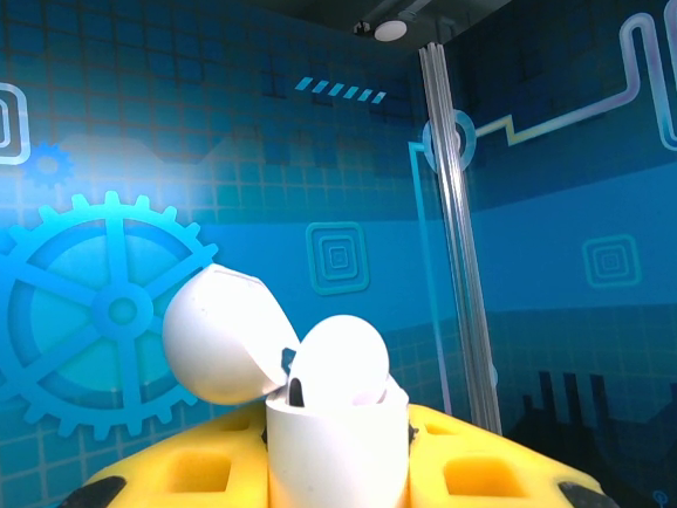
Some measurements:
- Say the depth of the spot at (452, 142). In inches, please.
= 34.7
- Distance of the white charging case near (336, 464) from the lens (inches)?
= 2.4
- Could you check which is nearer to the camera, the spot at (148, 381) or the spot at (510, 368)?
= spot at (148, 381)
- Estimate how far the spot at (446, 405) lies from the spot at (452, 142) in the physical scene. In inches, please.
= 19.5
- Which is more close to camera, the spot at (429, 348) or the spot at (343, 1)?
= spot at (429, 348)
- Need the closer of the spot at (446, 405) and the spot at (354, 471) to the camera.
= spot at (354, 471)
